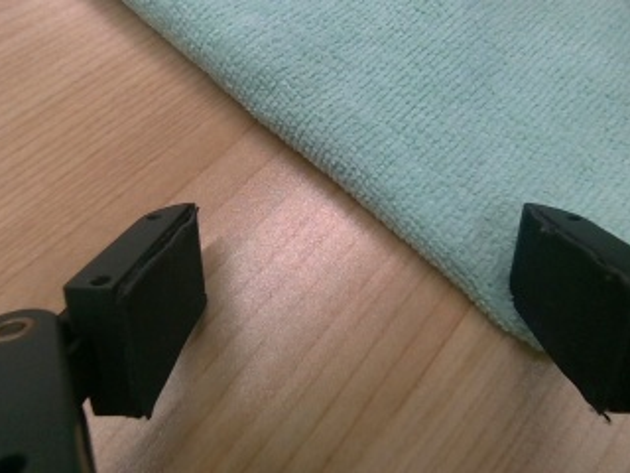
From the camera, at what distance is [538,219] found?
83mm

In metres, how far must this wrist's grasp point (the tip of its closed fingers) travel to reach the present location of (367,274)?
0.009

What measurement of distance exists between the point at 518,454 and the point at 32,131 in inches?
5.86

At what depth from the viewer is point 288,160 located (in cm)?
11.7

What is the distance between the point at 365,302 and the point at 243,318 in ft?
0.097

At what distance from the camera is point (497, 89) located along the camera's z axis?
11.1cm

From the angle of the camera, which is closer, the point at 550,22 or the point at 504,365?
the point at 504,365

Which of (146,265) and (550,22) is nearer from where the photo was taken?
(146,265)

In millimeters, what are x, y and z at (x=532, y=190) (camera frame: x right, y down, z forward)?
(53, -11, 101)

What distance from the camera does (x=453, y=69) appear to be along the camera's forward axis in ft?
0.370

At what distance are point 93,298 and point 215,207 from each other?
0.052 m

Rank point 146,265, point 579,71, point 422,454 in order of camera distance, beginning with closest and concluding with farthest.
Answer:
1. point 146,265
2. point 422,454
3. point 579,71

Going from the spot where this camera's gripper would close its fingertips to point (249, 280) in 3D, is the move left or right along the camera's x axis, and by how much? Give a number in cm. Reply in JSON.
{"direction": "left", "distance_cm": 3.0}

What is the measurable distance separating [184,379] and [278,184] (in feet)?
0.175

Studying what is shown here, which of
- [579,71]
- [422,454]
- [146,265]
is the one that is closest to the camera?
[146,265]

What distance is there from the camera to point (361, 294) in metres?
0.105

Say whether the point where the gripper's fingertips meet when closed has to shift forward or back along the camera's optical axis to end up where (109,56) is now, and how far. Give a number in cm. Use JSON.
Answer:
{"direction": "forward", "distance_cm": 1.9}

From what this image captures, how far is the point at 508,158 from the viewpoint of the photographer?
4.10 inches

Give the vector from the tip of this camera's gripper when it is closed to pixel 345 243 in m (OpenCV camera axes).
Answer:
(-0.006, 0.000, -0.002)

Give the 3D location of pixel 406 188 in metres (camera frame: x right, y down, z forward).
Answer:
(0.022, -0.011, 0.100)

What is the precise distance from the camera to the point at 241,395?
9.7cm

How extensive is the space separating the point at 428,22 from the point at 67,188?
0.108 meters

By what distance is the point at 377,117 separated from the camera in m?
0.106

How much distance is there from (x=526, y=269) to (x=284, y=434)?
0.207ft

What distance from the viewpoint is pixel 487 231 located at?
0.098m

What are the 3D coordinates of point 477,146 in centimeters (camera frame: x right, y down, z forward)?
(4.1, -2.2, 10.5)
